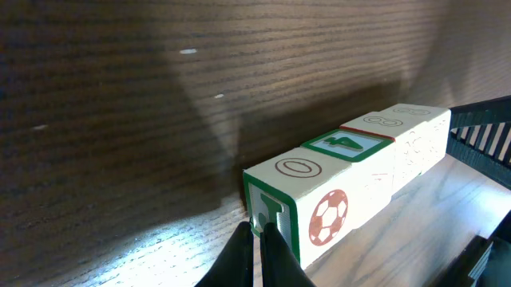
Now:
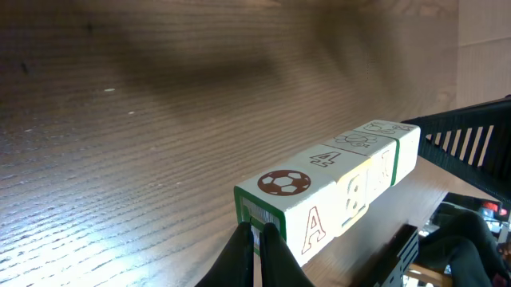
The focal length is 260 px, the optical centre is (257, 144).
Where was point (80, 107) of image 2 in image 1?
[136, 82]
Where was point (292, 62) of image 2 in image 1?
[433, 25]
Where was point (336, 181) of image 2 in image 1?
moved
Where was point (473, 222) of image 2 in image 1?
out of view
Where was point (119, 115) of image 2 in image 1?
[199, 99]
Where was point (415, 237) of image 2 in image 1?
[488, 252]
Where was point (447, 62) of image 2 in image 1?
out of view
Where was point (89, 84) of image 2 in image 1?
[155, 37]
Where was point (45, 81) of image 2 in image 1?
[73, 25]
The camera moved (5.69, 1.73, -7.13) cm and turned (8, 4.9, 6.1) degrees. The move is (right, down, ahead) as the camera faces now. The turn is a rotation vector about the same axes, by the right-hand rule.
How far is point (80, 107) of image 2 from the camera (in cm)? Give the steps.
Match in image 1: (136, 82)
Lens distortion: small
Corrected for the turn = (136, 82) rotated by (-8, -4.9, -6.1) degrees = (106, 132)
Parallax in x = 106 − 80 = 26 px
Pixels from centre = 106 − 257 = -151 px
Depth = (focal length × move right − pixels from centre × move ahead) / parallax = (260 × 5.69 − (-151) × (-7.13)) / 26 = (1479.4 − 1076.63) / 26 = 402.77 / 26 = 15.5 cm
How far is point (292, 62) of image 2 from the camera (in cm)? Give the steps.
Match in image 1: (433, 25)
Lens distortion: small
Corrected for the turn = (433, 25) rotated by (-8, -4.9, -6.1) degrees = (384, 56)
Parallax in x = 384 − 292 = 92 px
Pixels from centre = 384 − 257 = 127 px
Depth = (focal length × move right − pixels from centre × move ahead) / parallax = (260 × 5.69 − 127 × (-7.13)) / 92 = (1479.4 − (-905.51)) / 92 = 2384.91 / 92 = 25.9 cm
